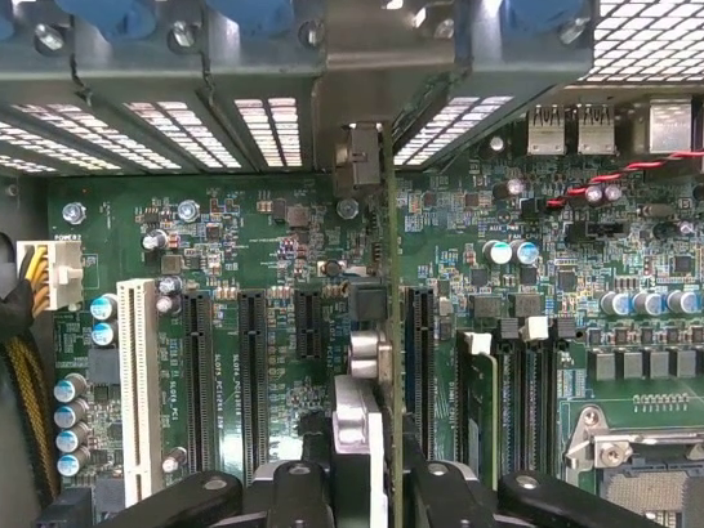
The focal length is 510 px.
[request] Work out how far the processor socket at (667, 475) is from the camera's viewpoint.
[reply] around 7.9 inches
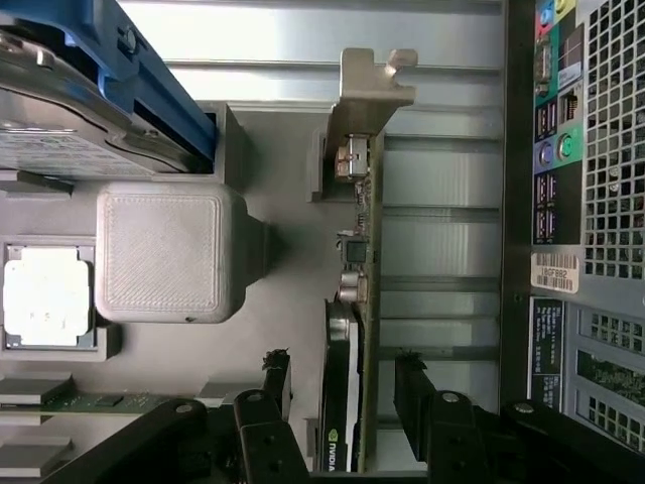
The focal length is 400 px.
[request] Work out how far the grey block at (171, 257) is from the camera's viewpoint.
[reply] around 3.1 inches
